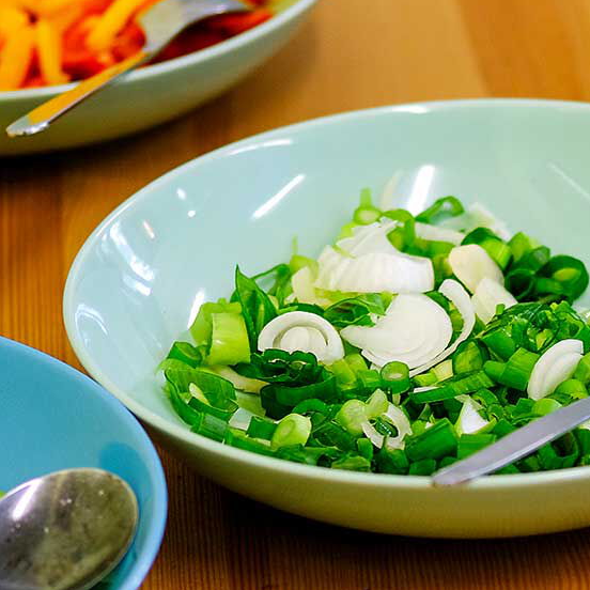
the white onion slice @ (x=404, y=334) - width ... 2.2 centimeters.
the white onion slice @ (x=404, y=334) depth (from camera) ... 68.1 centimeters.
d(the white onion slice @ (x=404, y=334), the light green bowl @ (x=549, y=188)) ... 10.5 centimeters.
